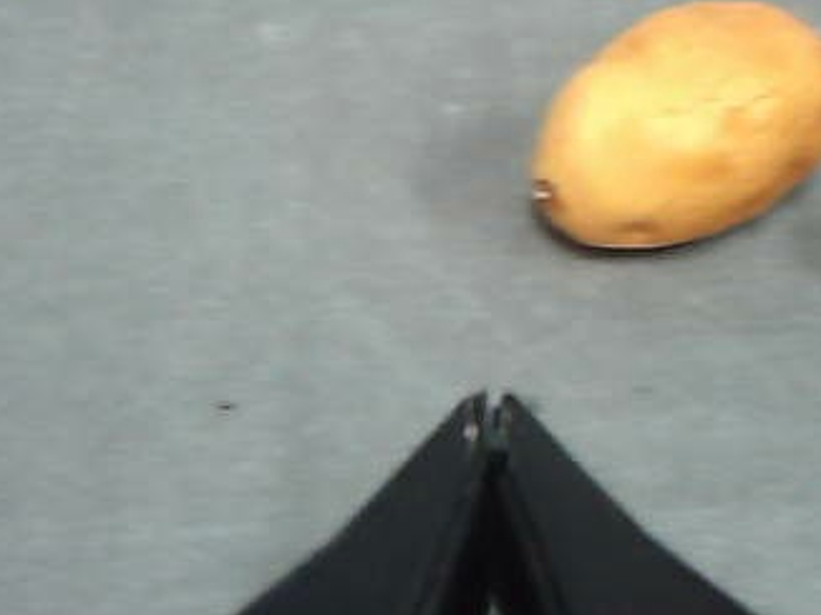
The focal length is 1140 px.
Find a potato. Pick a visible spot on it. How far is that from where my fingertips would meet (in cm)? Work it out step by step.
Where the fingertips would meet: pixel (489, 432), depth ≈ 13.3 cm
Potato: pixel (703, 112), depth ≈ 29.1 cm
Ahead = object depth - fingertip depth = 29.1 - 13.3 = 15.8 cm
Right of the fingertips ≈ 5.5 cm
Down from the fingertips ≈ -5.0 cm
Distance = sqrt(ahead^2 + right^2 + down^2) = sqrt(15.8^2 + 5.5^2 + (-5.0)^2) = 17.5 cm
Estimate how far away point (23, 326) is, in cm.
29.4
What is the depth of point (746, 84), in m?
0.296
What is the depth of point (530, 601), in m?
0.096
